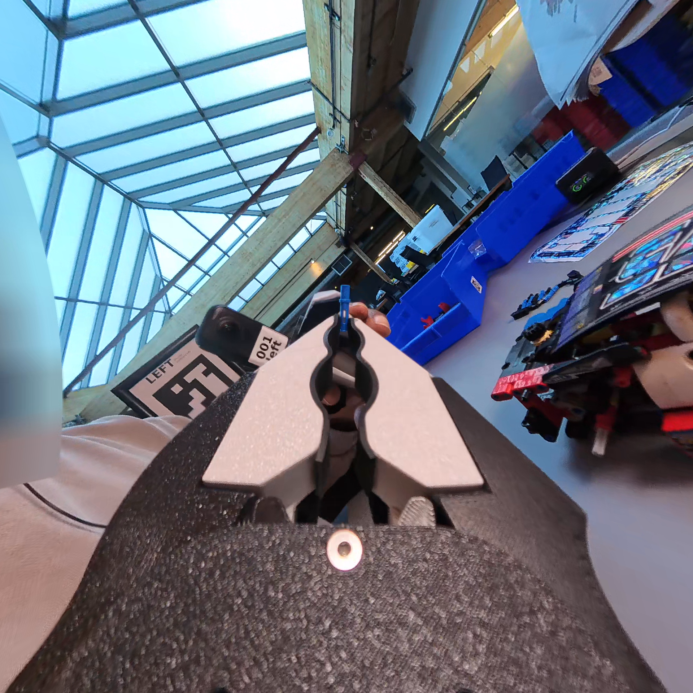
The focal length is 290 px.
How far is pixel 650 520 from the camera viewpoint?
0.405ft

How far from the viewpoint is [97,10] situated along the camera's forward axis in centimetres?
332.2

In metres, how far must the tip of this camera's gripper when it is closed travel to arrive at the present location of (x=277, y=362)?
0.06

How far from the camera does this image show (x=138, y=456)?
312 millimetres

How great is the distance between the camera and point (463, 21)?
3.66 metres

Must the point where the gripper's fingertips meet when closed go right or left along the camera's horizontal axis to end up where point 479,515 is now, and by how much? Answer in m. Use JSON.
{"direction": "right", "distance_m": 0.027}

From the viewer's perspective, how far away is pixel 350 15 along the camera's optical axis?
3.23m

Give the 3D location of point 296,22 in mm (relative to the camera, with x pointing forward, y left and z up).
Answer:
(4059, 703, 4528)

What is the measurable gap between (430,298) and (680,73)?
4897 mm

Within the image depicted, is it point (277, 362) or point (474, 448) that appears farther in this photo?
point (277, 362)

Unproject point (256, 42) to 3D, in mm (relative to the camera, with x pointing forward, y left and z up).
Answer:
(4164, 1290, 4360)

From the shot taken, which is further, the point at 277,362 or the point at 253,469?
the point at 277,362

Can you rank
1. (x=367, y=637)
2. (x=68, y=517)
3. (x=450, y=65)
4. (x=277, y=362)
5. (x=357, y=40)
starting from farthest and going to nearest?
(x=450, y=65), (x=357, y=40), (x=68, y=517), (x=277, y=362), (x=367, y=637)

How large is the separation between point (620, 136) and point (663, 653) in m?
5.78

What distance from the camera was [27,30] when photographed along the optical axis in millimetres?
3088

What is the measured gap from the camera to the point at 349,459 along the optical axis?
355mm

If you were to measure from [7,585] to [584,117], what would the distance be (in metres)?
5.87

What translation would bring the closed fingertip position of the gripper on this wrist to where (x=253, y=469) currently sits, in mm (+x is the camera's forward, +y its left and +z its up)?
(-86, 21, -42)

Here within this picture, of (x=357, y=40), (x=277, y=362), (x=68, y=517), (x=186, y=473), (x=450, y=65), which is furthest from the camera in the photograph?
(x=450, y=65)

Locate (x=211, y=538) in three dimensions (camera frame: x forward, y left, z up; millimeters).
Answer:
(51, 24, -34)

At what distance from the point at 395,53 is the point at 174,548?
651.6cm

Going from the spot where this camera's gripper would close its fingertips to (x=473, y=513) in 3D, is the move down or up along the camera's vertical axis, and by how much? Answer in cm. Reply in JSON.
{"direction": "down", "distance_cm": 4.8}

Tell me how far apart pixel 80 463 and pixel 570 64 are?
0.70 metres

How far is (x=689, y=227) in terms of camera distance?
0.13m

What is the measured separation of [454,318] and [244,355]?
330 millimetres

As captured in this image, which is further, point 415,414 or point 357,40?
point 357,40

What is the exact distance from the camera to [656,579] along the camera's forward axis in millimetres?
109
